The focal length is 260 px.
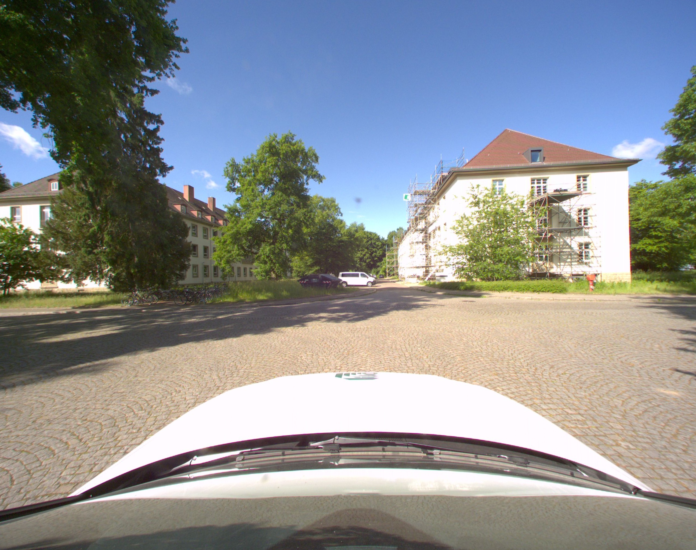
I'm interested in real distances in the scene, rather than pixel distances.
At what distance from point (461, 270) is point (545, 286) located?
298 inches

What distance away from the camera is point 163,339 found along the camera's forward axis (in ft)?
22.2

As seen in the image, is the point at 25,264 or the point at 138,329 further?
the point at 25,264

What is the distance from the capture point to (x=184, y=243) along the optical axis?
1073 inches

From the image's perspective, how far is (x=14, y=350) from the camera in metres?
6.30

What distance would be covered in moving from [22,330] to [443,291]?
22764 mm

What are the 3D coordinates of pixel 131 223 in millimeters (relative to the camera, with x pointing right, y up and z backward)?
(-17721, 3990, -20897)

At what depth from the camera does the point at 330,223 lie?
200 feet

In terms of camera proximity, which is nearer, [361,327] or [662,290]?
[361,327]

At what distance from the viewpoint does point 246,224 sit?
115 ft

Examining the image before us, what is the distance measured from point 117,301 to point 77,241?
7.07m

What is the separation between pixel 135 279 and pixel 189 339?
21221mm

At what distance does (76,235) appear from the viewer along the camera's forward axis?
19579 millimetres

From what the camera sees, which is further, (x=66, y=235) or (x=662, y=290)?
(x=66, y=235)

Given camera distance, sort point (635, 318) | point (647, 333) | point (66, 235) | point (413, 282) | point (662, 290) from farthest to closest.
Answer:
point (413, 282)
point (66, 235)
point (662, 290)
point (635, 318)
point (647, 333)

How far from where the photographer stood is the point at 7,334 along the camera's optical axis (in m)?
8.42

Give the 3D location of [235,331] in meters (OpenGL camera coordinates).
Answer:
(-3.30, -1.61, -7.36)

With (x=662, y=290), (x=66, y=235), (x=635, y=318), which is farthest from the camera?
(x=66, y=235)

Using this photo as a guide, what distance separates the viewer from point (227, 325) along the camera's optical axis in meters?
8.46

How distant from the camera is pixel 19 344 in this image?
22.4 feet

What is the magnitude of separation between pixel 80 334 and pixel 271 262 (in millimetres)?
34178

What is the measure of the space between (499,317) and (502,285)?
1126 centimetres

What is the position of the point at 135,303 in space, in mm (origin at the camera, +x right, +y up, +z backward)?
(-14059, -1898, -16870)
